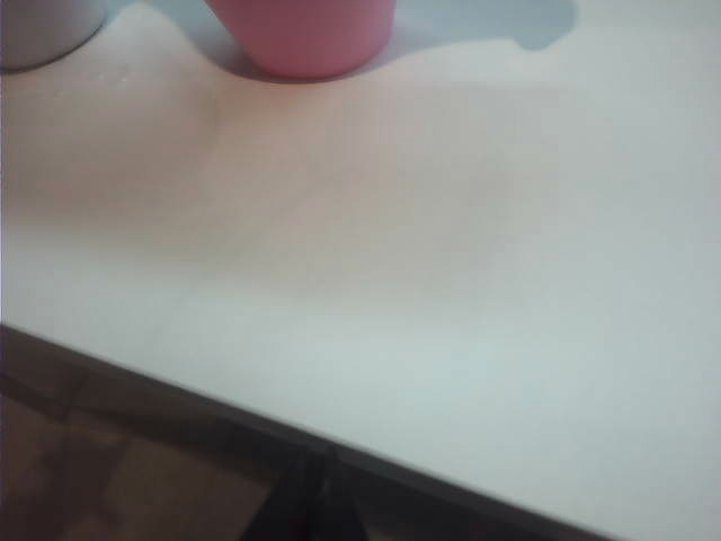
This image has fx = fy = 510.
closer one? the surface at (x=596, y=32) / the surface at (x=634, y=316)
the surface at (x=634, y=316)
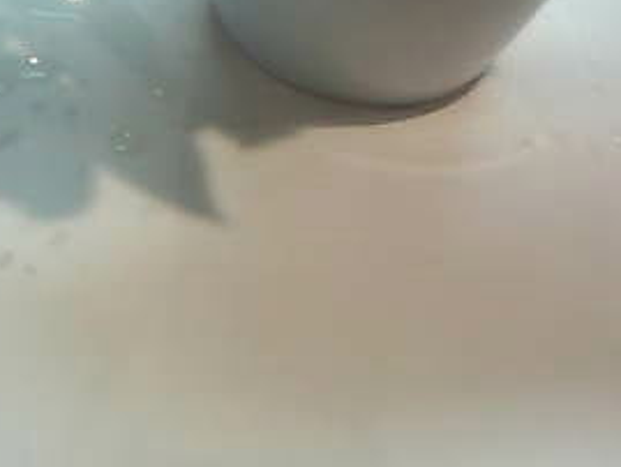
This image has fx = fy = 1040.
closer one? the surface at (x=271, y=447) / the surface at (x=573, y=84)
the surface at (x=271, y=447)
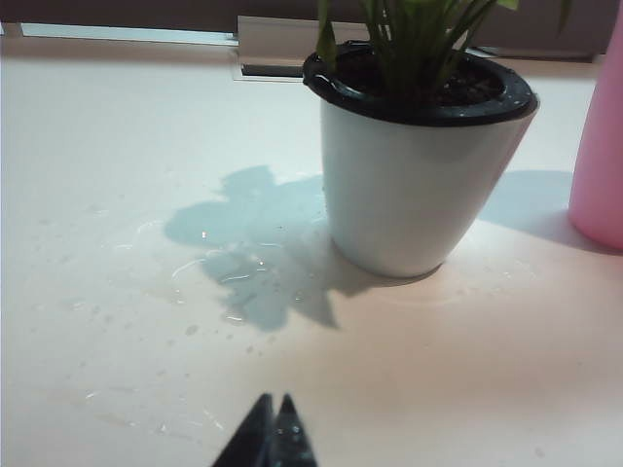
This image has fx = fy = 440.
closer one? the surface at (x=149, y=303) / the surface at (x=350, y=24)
the surface at (x=149, y=303)
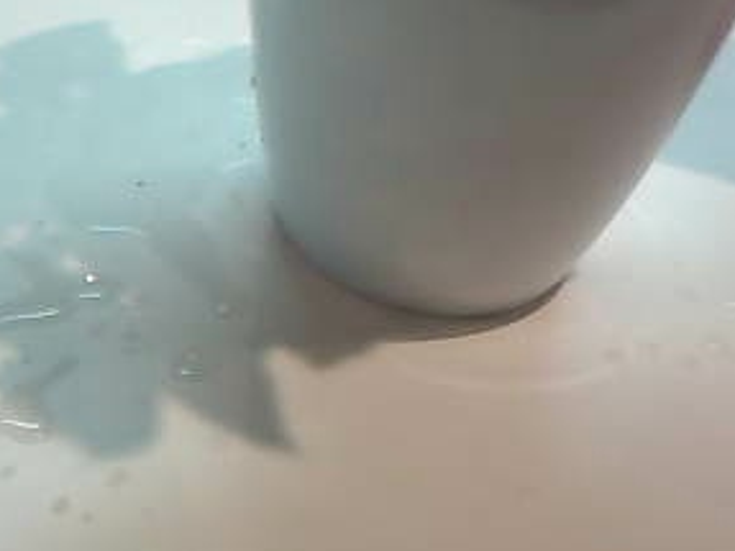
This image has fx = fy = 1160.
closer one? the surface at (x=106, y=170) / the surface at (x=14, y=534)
the surface at (x=14, y=534)
